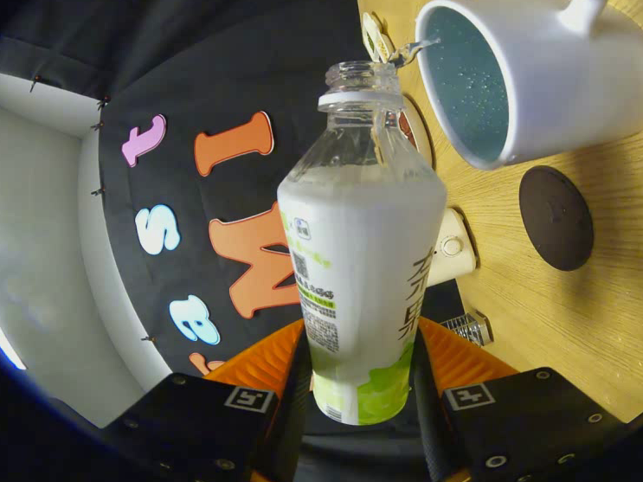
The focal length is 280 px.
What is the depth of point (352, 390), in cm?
10.6
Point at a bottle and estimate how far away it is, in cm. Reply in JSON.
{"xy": [359, 191], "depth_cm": 7.9}
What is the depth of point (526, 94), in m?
0.08
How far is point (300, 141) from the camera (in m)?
0.77
